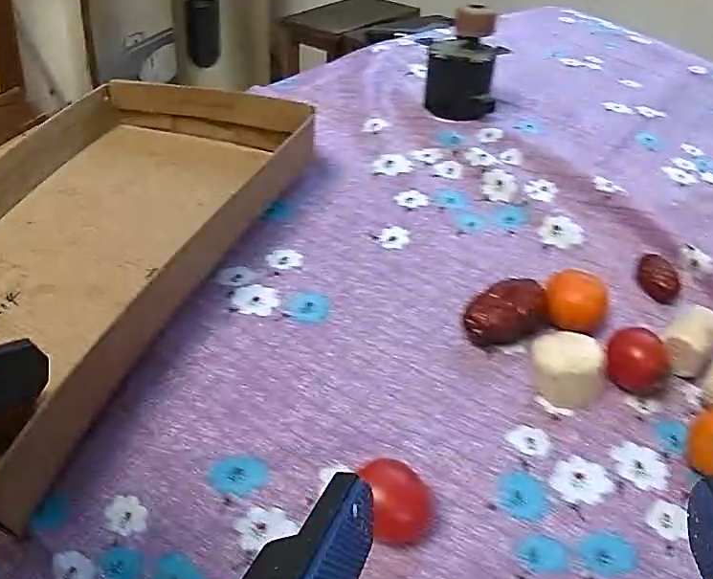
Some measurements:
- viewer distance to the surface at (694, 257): 30 centimeters.
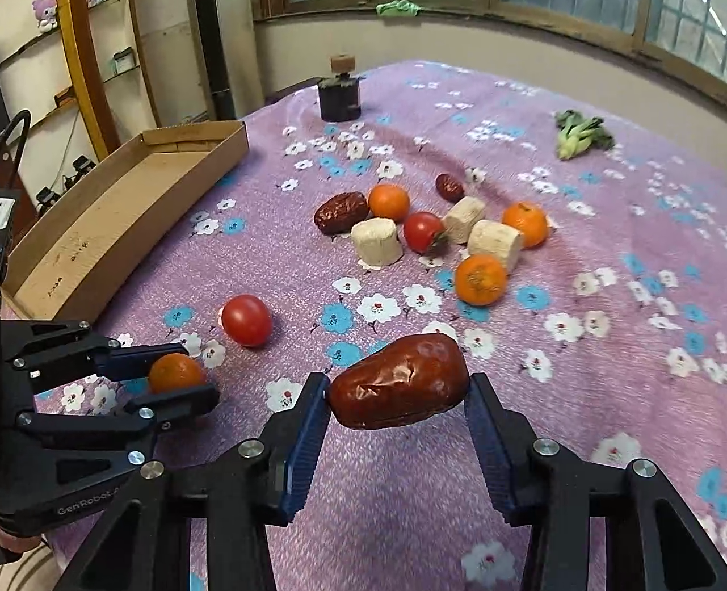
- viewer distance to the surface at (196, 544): 13 centimeters.
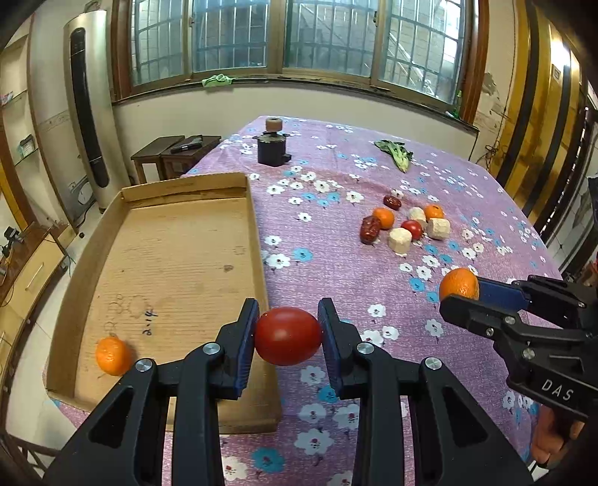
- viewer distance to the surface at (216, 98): 122 centimeters.
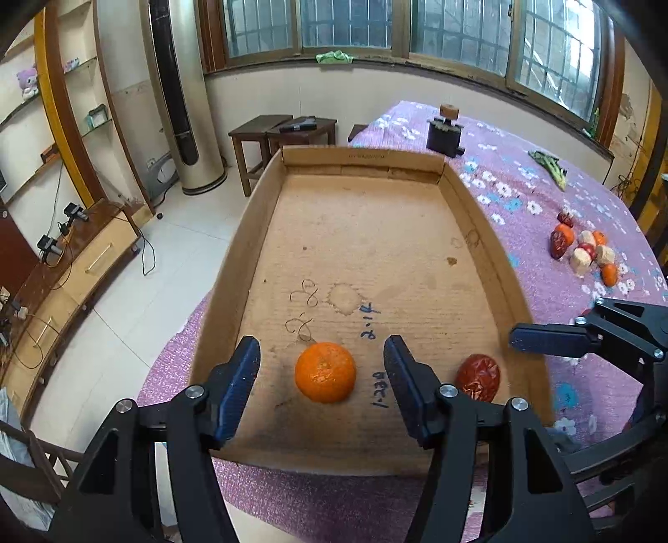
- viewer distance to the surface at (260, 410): 13 centimeters.
